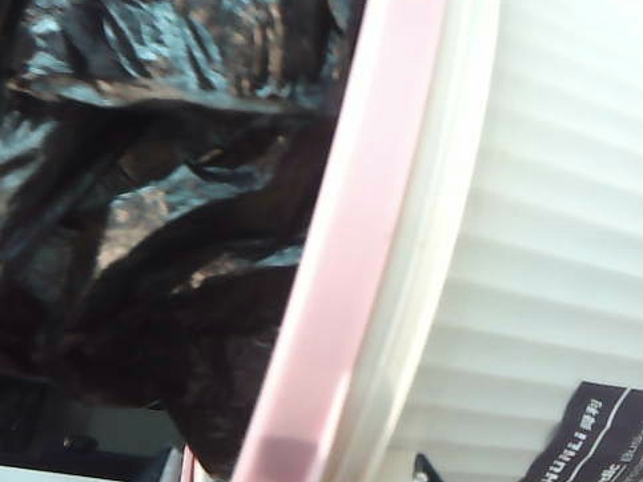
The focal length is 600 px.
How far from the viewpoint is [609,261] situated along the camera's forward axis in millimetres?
118

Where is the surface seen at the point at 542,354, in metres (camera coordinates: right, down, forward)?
(0.043, 0.022, 0.118)

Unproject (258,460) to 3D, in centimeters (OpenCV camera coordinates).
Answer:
(-1.1, 3.8, 10.8)

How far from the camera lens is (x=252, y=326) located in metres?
0.153

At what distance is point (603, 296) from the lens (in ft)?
0.391

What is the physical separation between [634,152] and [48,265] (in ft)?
0.414

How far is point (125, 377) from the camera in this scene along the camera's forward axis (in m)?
0.158

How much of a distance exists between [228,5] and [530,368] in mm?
97

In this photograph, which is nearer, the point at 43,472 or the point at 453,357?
the point at 453,357

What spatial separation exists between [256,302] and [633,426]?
3.46 inches

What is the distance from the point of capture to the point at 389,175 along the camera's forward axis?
98 mm

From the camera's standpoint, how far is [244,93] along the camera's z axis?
0.413 feet

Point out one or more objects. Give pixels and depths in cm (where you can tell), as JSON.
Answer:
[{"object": "ring lid", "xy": [368, 205]}, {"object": "crinkled black garbage bag", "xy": [140, 124], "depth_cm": 13.3}]

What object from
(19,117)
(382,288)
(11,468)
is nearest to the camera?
(382,288)

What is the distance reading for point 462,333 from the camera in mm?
111

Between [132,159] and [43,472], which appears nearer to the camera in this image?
[132,159]

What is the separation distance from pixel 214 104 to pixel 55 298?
0.185 ft

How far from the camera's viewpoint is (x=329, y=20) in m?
0.128
